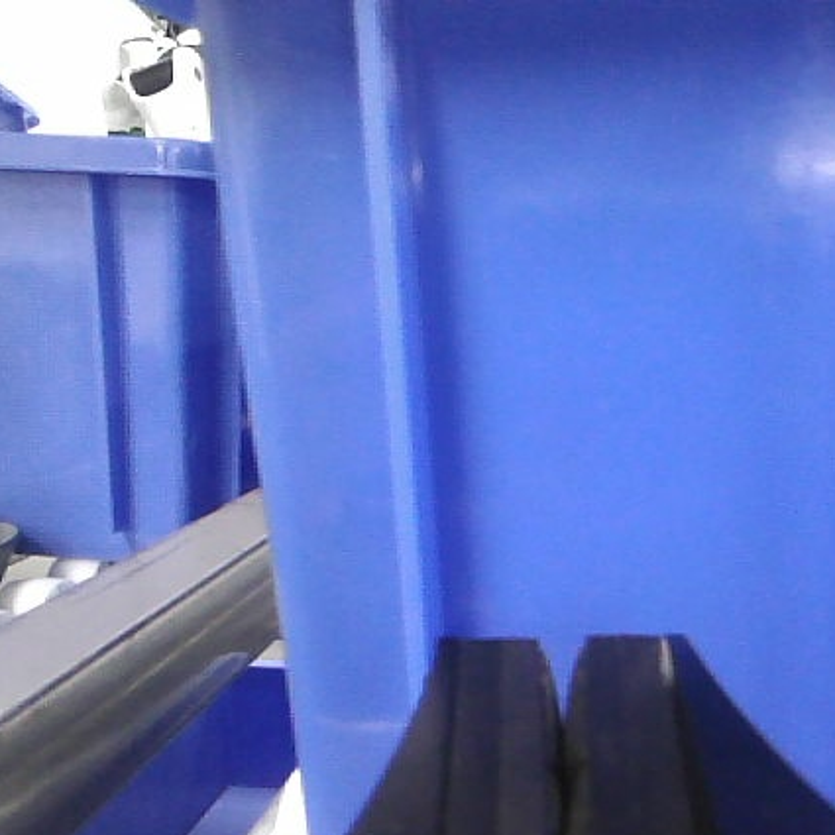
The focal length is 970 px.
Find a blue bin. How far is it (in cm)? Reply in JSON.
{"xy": [81, 362], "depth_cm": 40.7}
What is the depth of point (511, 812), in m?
0.080
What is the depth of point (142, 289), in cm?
39.8
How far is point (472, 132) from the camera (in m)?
0.141
